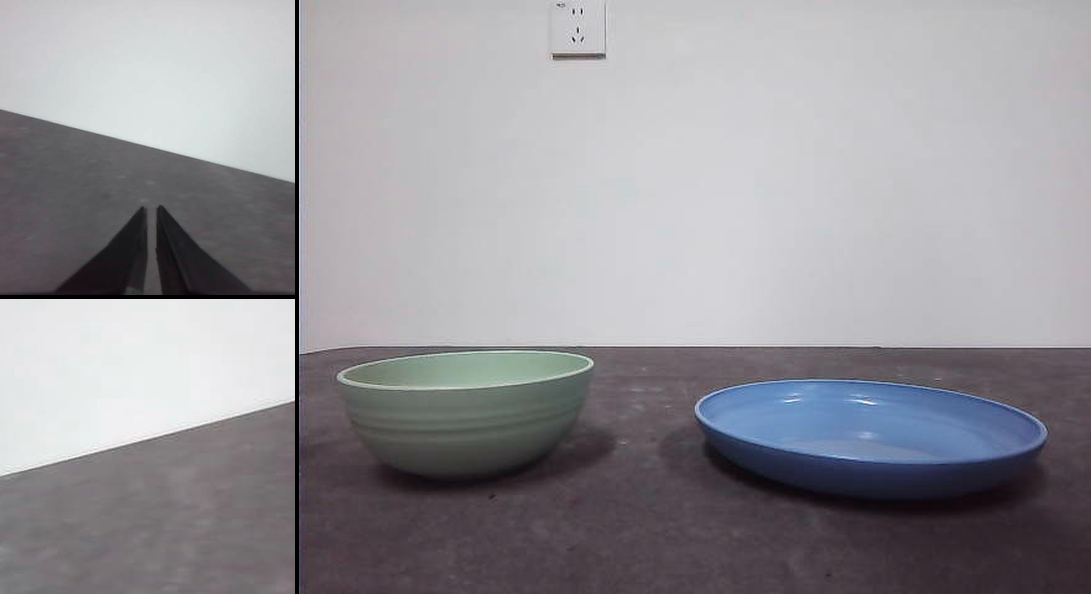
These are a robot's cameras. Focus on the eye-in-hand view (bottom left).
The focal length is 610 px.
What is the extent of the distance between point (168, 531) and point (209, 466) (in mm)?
121

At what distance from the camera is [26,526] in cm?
73.9

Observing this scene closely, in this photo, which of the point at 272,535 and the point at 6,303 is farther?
the point at 6,303

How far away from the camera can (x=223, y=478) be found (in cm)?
64.8

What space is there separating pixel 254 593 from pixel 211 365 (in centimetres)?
36.1

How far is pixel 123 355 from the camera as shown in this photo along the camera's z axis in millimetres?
779

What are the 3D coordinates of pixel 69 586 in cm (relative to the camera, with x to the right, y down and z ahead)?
(-7.3, 13.1, 58.2)

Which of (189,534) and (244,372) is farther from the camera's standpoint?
(244,372)

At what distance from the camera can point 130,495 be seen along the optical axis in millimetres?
705

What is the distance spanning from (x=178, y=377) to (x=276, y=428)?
14.6 centimetres

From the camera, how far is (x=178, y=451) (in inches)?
29.81

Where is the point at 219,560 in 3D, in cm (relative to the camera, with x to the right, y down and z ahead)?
(6.1, 9.8, 52.0)

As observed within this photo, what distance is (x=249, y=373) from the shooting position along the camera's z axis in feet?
2.459

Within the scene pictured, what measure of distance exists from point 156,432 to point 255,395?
5.72 inches

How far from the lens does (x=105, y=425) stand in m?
0.837

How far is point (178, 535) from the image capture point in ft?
1.916

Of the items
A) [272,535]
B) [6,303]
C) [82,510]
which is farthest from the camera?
[6,303]

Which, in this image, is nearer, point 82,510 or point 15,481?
point 82,510

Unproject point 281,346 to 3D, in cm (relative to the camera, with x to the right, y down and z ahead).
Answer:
(15.8, -11.9, 72.1)

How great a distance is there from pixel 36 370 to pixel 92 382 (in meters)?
0.073

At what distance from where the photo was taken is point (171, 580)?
20.65 inches

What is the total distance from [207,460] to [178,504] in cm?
8.5

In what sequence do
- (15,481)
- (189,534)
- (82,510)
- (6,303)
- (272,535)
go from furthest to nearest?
(15,481) > (6,303) > (82,510) > (189,534) > (272,535)
